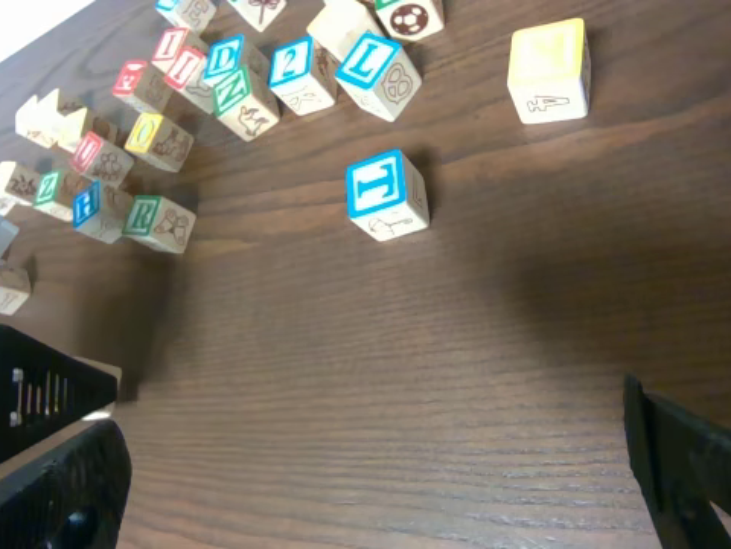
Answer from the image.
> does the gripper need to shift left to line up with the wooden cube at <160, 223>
yes
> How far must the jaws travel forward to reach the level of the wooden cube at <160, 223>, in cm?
Ignoring sideways offset, the wooden cube at <160, 223> is ahead of the fingertips along the tool axis by 22.7 cm.
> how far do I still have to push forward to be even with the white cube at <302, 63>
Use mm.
Looking down the gripper's axis, the fingertips are behind the white cube at <302, 63> by 240 mm.
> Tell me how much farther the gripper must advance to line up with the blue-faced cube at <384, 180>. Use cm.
Depth-wise, along the approach, the blue-faced cube at <384, 180> lies in front of the fingers by 15.7 cm.
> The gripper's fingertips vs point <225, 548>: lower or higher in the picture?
In the picture, the gripper's fingertips appear higher than point <225, 548>.
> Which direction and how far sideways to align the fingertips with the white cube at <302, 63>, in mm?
I need to move sideways to line up with the white cube at <302, 63>, and the move is 37 mm left.
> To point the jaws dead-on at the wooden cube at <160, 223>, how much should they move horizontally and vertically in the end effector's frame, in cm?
Aligning the claw with the wooden cube at <160, 223> in the gripper's frame takes 13.1 cm left and 3.1 cm down.
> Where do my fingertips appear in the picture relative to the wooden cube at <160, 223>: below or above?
In the picture, the fingertips are below the wooden cube at <160, 223>.
